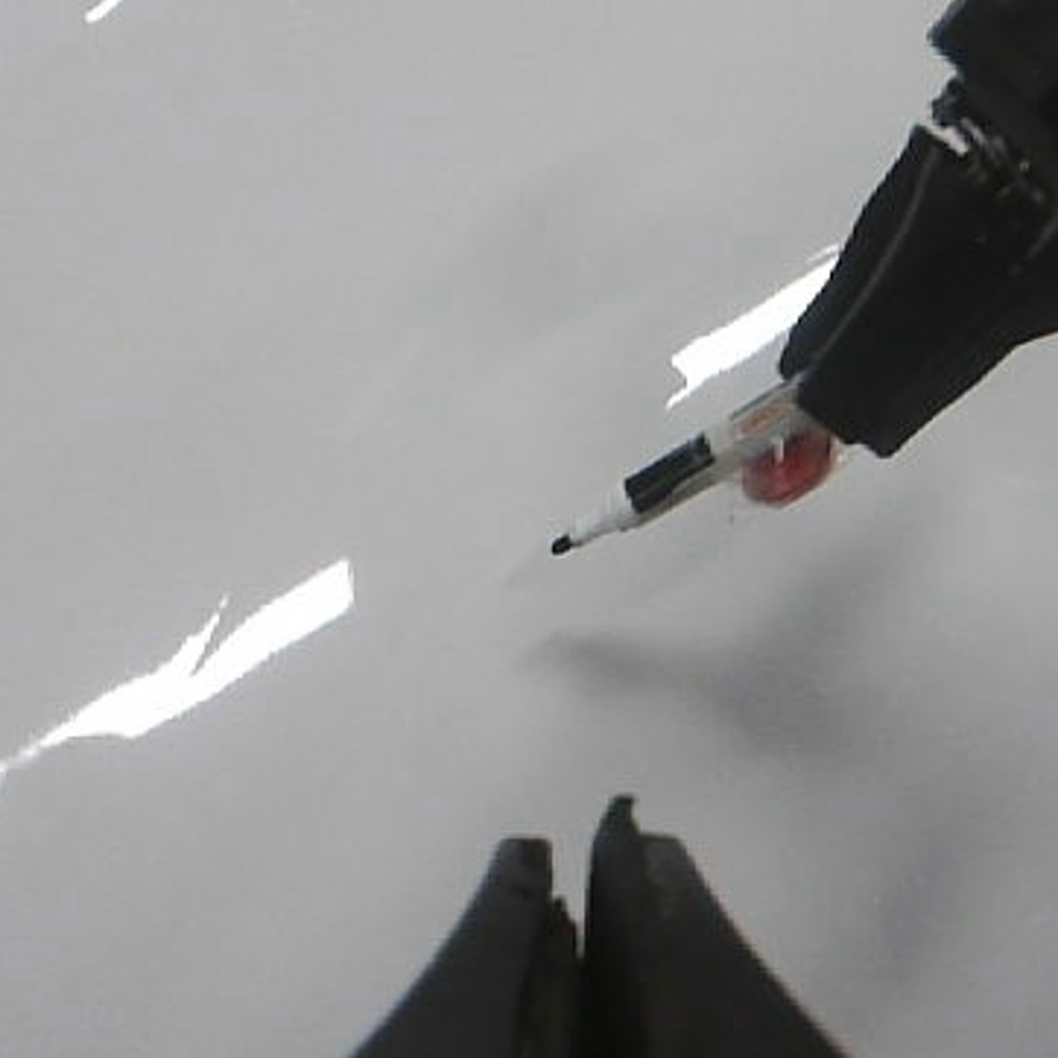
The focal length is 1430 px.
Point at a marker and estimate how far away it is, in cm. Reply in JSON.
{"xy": [773, 416], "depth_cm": 39.1}
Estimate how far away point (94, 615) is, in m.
0.398
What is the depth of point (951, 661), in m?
0.515
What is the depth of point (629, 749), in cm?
45.9
